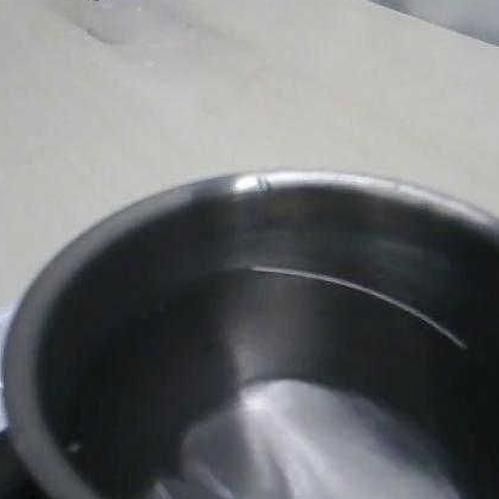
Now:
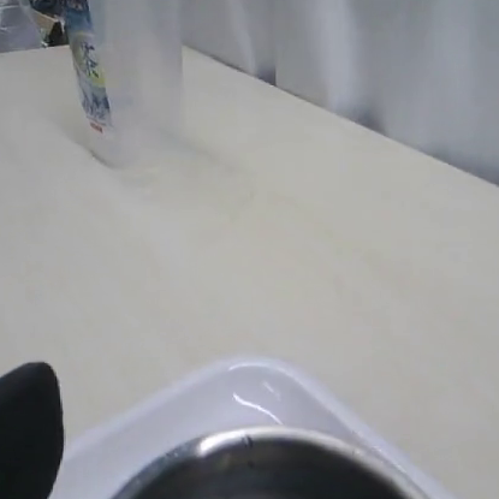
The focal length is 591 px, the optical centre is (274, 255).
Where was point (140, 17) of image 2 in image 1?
out of view
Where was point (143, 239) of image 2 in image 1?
[147, 110]
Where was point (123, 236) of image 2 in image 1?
[125, 106]
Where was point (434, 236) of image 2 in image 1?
[467, 106]
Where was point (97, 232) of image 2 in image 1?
[97, 103]
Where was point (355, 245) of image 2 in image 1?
[380, 115]
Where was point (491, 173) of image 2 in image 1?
out of view
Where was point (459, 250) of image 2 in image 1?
[496, 118]
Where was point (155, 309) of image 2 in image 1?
[163, 173]
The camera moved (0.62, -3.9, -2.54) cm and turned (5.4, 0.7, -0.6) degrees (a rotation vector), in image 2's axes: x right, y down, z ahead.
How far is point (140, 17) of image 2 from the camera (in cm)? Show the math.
Match in image 1: out of view, so can't triangulate
Depth ≈ 37.1 cm
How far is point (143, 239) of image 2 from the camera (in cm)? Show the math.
Match in image 1: (147, 110)
Lens distortion: small
Corrected for the turn = (147, 110) rotated by (-5.4, -0.7, 0.6) degrees = (143, 166)
Shift in y = 166 - 239 = -73 px
Pixels from centre = 166 - 255 = -89 px
Depth = (focal length · move down - pixels from centre · move ahead) / shift = (591 · (-3.9) - (-89) · (-2.54)) / (-73) = (-2304.9 - 226.06) / (-73) = -2530.96 / (-73) = 34.7 cm
